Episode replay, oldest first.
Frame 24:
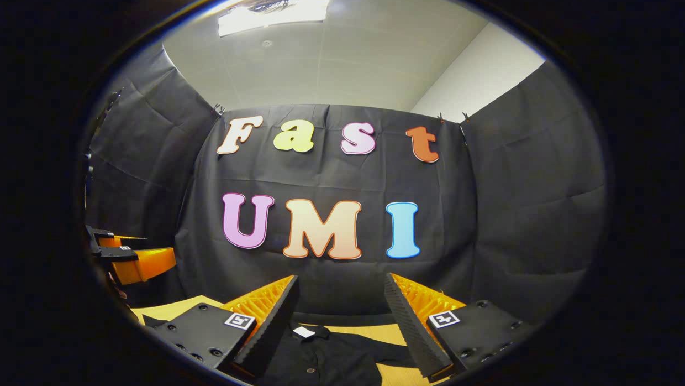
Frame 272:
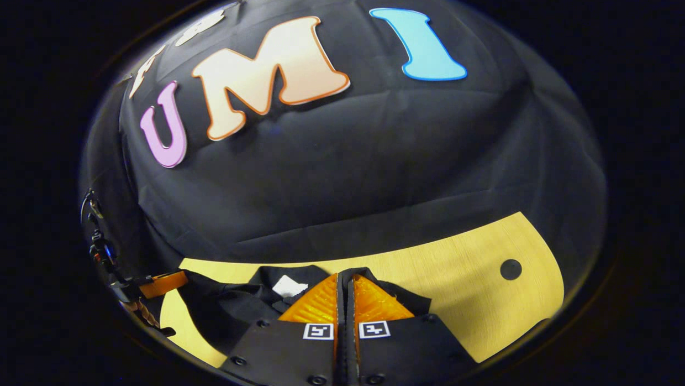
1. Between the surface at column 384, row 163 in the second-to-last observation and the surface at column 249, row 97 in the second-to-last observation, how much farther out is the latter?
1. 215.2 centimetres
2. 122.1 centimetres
2
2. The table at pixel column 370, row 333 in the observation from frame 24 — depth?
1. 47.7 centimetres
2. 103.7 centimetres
1
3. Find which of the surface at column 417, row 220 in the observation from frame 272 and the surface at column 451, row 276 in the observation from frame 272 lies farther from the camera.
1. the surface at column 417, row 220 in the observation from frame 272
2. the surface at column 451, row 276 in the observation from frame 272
1
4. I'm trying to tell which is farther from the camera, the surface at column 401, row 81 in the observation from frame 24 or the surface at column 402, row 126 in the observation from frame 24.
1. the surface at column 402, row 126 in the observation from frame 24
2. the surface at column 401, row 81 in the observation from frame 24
2
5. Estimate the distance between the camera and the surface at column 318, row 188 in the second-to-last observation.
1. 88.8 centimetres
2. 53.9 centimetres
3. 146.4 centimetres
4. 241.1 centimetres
1
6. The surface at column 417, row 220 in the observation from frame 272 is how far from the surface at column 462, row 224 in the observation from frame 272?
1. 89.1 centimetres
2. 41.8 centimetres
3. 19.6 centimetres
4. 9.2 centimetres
3
